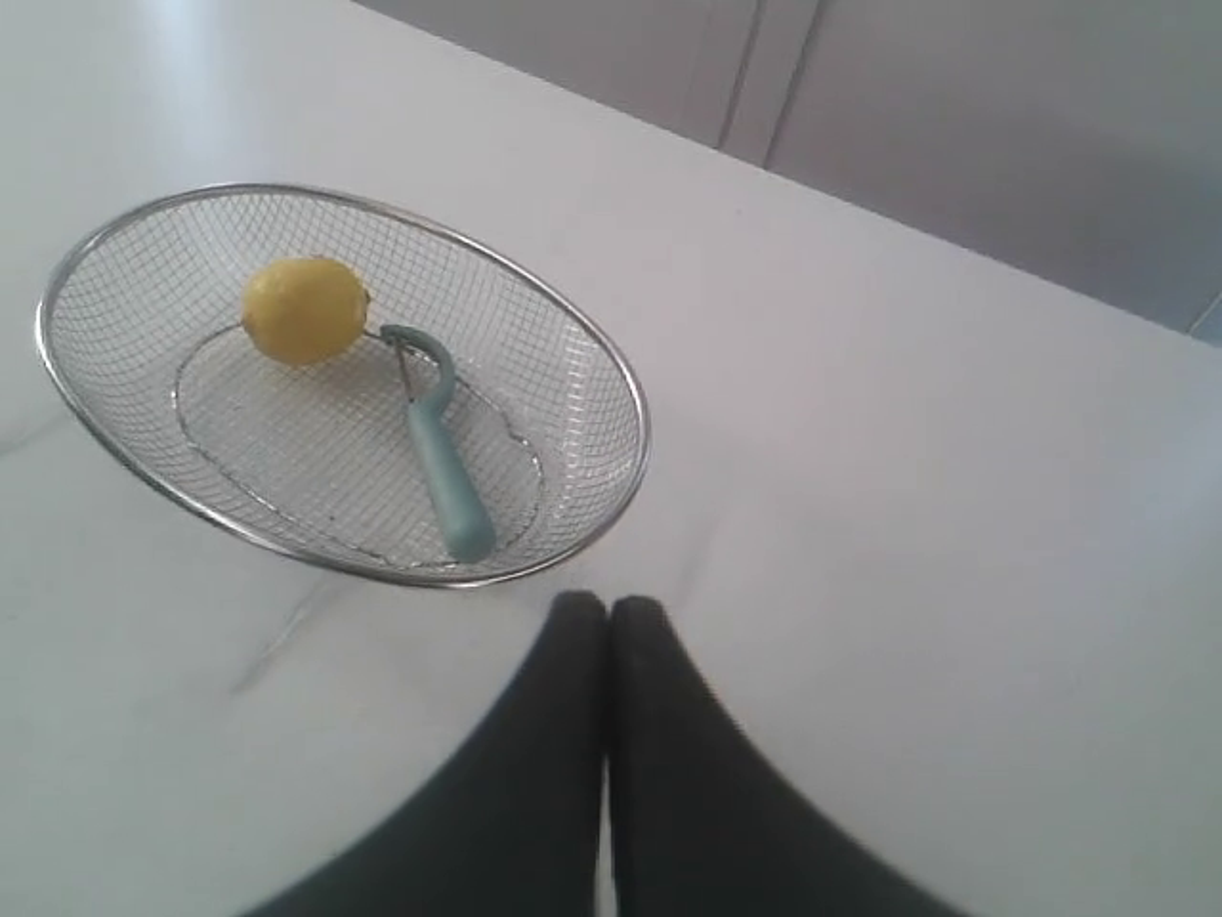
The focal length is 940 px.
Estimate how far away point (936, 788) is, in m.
0.417
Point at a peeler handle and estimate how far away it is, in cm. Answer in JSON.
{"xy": [468, 533], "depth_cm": 43.2}
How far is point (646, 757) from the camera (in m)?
0.080
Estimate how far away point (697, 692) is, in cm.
9.1
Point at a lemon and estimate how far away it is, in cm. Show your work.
Location: (302, 304)
Opposite edges: (243, 311), (365, 311)
Apparent span = 365 - 243 = 122 px
Actual span ≈ 6.2 cm
Depth = focal length · actual span / apparent span = 940 · 6.2 / 122 = 47.8 cm
